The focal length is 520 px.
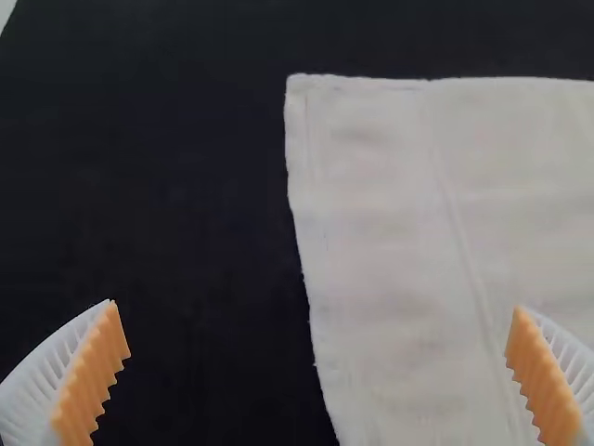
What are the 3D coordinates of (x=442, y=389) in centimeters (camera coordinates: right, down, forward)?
(5.7, 7.4, 22.5)

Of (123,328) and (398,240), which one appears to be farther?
(398,240)

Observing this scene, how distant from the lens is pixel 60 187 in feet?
0.864

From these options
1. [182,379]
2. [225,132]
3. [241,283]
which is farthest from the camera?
[225,132]

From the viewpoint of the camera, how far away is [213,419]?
0.210 metres

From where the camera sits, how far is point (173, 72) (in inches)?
12.38

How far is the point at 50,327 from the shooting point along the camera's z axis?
222 millimetres

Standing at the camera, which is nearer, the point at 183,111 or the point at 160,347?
the point at 160,347

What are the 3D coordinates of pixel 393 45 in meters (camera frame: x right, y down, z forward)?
(0.053, -0.135, 0.345)

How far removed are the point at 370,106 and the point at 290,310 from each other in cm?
14.2

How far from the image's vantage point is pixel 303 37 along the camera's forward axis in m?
0.341

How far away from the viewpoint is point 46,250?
9.56 inches

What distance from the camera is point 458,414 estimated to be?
0.219 metres

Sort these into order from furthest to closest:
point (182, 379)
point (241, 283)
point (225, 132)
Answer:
point (225, 132)
point (241, 283)
point (182, 379)

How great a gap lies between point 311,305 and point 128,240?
0.330ft

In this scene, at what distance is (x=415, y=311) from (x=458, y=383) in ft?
0.138

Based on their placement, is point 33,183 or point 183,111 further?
point 183,111

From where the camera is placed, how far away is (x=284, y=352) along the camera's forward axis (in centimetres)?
22.9

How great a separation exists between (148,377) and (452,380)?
14.3 cm

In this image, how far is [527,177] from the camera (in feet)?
0.960

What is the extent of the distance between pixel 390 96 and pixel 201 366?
0.662 feet

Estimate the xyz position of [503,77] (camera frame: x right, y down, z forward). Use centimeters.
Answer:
(13.5, -11.3, 33.9)

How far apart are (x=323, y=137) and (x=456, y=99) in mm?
98
